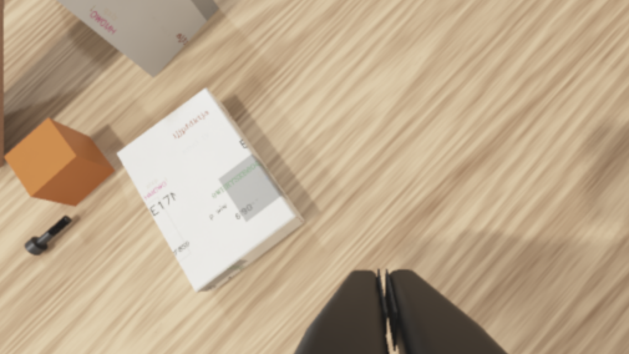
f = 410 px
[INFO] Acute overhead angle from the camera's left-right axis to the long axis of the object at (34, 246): 41 deg
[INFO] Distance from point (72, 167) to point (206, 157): 6.7 cm
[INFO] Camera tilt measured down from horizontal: 72 deg
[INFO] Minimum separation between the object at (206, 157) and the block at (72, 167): 1.5 cm
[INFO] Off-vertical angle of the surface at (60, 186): 0 deg
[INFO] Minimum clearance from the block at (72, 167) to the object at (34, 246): 0.5 cm
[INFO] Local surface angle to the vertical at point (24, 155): 90 deg
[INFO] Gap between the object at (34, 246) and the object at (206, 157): 4.5 cm
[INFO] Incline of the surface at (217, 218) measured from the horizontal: 0 deg
